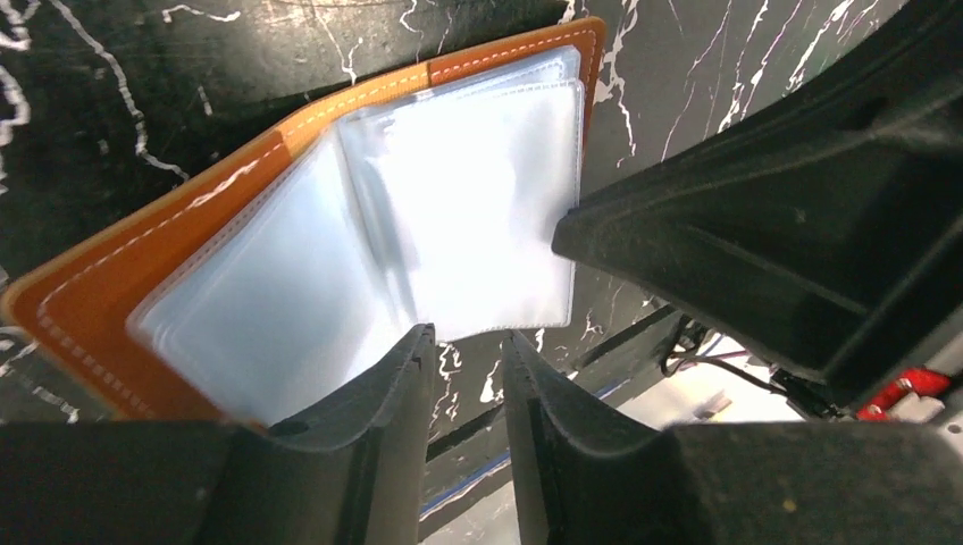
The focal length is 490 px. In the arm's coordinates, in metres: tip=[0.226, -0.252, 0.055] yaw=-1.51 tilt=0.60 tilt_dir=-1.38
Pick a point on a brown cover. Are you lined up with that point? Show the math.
Brown cover: at (72, 301)
Where the gripper would land if it went straight down: (426, 290)
Gap right in the image ≈ -0.078 m
Gap up in the image ≈ 0.052 m, after correcting for the viewing angle (in raw pixels, the point is below the landing spot)
Image right, in the arm's axes = (cos(yaw), sin(yaw)) = (cos(-1.51), sin(-1.51)) = (0.061, -0.998)
Image up, in the arm's axes = (-sin(yaw), cos(yaw)) = (0.998, 0.061)
Move = gap right × image right + gap up × image up = -0.078 × (0.061, -0.998) + 0.052 × (0.998, 0.061) = (0.047, 0.081) m
Target = tip + move = (0.226, -0.252) + (0.047, 0.081) = (0.273, -0.171) m
Length of the move = √(0.047² + 0.081²) = 0.094 m
Lined up (within 0.02 m)? 0.094 ≥ 0.02, so no
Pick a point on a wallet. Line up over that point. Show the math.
Wallet: at (228, 303)
Where the gripper would land if it went straight down: (426, 290)
Gap right in the image ≈ -0.055 m
Gap up in the image ≈ 0.039 m, after correcting for the viewing angle (in raw pixels, the point is below the landing spot)
Image right, in the arm's axes = (cos(yaw), sin(yaw)) = (cos(-1.51), sin(-1.51)) = (0.061, -0.998)
Image up, in the arm's axes = (-sin(yaw), cos(yaw)) = (0.998, 0.061)
Move = gap right × image right + gap up × image up = -0.055 × (0.061, -0.998) + 0.039 × (0.998, 0.061) = (0.036, 0.057) m
Target = tip + move = (0.226, -0.252) + (0.036, 0.057) = (0.262, -0.195) m
Length of the move = √(0.036² + 0.057²) = 0.067 m
Lined up before moving (within 0.02 m)? 0.067 ≥ 0.02, so no
